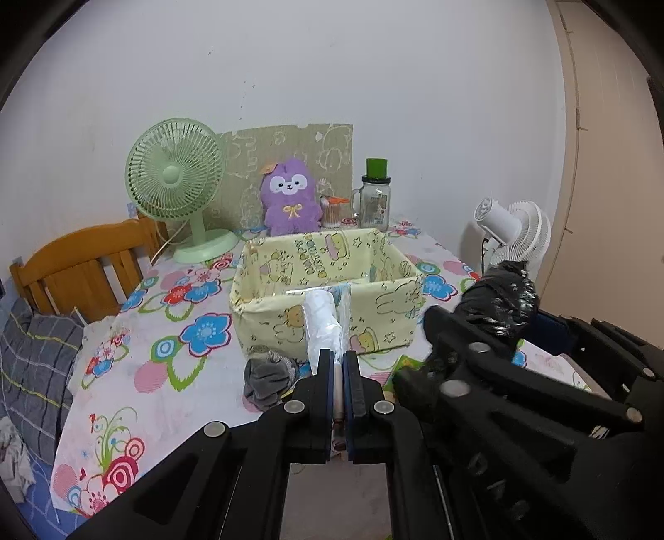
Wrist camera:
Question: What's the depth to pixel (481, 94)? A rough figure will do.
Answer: The depth is 58cm.

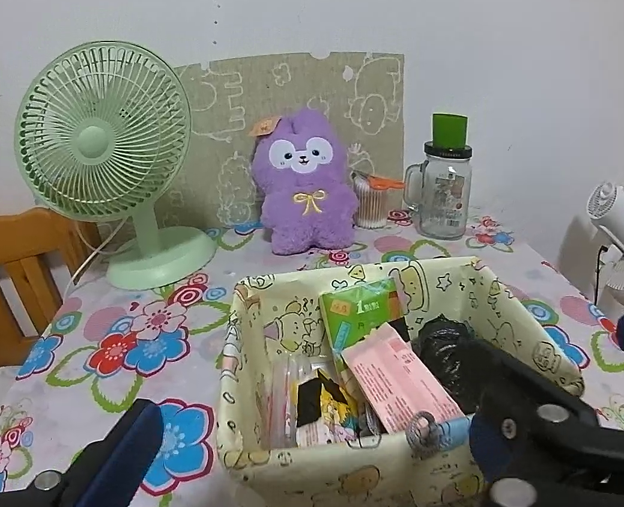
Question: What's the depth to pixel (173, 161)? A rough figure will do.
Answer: The depth is 40cm.

